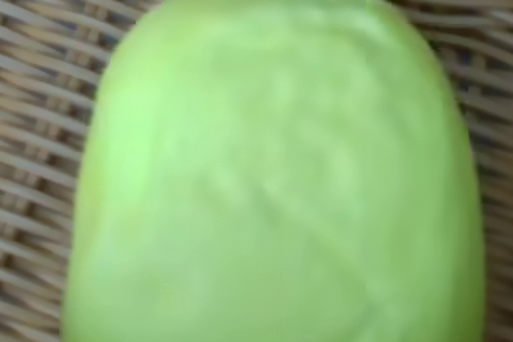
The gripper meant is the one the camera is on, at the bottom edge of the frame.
Q1. How far should the end effector advance along its axis to be level with the yellow oval lemon at 277,237?
A1. In the gripper's forward direction, the gap from the tips to the yellow oval lemon at 277,237 measures 0.9 centimetres.

Q2. Sideways and up-down adjustment to point the claw at the yellow oval lemon at 277,237?
A2. To center the yellow oval lemon at 277,237 on the tool axis, the gripper moves 0.3 centimetres left and 0.8 centimetres up.

